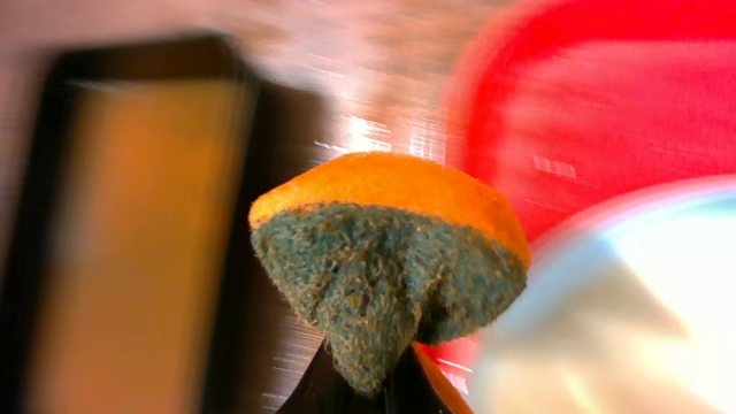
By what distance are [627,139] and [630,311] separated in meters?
0.061

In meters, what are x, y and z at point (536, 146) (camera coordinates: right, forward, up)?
(0.066, 0.145, 0.024)

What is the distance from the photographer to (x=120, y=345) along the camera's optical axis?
22.7 centimetres

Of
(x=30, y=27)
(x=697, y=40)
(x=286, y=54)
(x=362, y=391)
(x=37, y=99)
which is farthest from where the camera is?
(x=30, y=27)

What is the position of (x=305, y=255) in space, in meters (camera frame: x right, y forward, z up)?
(-0.012, 0.074, -0.009)

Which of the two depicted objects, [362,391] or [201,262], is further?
[201,262]

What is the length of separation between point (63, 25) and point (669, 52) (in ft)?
1.302

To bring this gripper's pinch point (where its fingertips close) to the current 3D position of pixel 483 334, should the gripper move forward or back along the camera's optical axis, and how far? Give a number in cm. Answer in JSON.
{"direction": "forward", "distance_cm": 5.2}

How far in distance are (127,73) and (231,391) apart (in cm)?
20.9

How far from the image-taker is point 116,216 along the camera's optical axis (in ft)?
0.782

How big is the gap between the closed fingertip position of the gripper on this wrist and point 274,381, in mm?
113

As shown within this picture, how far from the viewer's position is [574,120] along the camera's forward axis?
0.462 ft

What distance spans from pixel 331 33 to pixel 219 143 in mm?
86

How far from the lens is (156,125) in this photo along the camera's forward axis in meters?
0.230

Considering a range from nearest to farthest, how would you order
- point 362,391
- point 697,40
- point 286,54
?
point 362,391
point 697,40
point 286,54

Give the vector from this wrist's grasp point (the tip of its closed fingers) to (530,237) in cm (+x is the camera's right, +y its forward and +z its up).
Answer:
(6.3, 4.8, 2.2)

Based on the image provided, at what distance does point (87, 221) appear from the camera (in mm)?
250

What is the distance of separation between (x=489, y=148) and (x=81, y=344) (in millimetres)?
278

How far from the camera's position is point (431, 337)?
85 mm

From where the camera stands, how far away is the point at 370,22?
18.3cm

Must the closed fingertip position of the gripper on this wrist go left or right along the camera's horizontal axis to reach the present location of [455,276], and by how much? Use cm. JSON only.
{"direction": "right", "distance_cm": 1.9}

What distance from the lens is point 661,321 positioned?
125 millimetres

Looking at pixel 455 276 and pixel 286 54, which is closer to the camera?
pixel 455 276

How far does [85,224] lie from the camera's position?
25.1cm

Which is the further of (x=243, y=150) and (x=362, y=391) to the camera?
(x=243, y=150)

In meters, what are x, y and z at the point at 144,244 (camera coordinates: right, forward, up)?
(-0.137, 0.226, -0.022)

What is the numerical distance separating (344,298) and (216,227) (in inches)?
6.13
